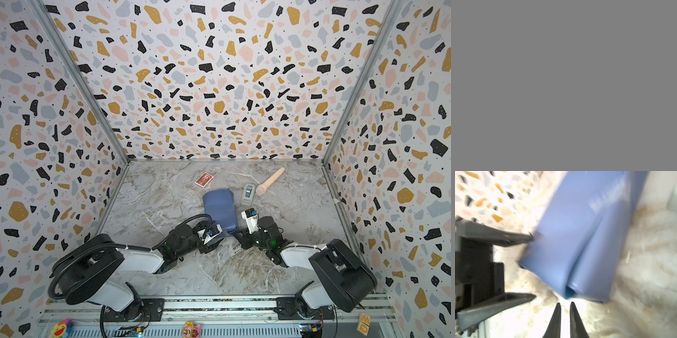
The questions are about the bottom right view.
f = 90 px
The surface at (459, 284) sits 5 in from the camera.
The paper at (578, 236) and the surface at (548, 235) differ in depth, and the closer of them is the paper at (578, 236).
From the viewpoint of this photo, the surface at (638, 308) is 4 in away.
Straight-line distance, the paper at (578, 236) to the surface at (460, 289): 6 in.
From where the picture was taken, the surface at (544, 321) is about 7 in away.
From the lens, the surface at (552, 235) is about 5 in away.
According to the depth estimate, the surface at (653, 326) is 4 in from the camera.
